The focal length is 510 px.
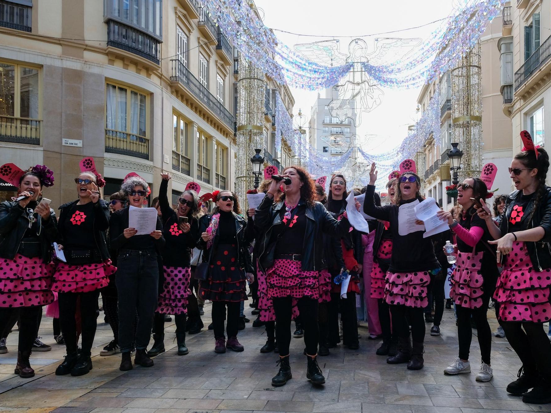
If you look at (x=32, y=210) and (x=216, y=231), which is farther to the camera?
(x=216, y=231)

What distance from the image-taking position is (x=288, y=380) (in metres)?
4.60

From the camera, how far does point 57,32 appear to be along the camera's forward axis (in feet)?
53.7

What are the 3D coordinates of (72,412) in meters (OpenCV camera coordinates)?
(-1.54, 1.56, 3.85)

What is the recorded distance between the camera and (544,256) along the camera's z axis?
155 inches

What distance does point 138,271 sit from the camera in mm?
5258

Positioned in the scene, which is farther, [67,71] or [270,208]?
[67,71]

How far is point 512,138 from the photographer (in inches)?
1053

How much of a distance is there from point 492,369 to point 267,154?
30.9m

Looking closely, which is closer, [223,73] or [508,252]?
[508,252]

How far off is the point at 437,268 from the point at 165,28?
17916mm

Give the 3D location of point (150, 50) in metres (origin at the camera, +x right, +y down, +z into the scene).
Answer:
(-4.63, -5.79, 18.80)

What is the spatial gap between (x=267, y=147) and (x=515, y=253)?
33814 millimetres

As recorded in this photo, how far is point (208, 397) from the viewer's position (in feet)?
13.6

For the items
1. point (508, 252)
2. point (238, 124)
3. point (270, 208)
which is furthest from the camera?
point (238, 124)

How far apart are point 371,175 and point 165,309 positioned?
112 inches

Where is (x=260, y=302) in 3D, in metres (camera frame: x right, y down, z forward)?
(-0.18, 1.18, 6.25)

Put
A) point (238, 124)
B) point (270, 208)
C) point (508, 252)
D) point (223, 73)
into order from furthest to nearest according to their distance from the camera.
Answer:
point (223, 73) > point (238, 124) > point (270, 208) > point (508, 252)

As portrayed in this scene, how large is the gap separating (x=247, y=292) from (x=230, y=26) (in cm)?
697

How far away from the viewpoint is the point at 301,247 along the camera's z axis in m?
4.65

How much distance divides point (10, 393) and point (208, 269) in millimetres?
2405

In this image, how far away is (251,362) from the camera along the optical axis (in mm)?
5413

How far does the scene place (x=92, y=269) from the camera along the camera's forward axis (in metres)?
5.09
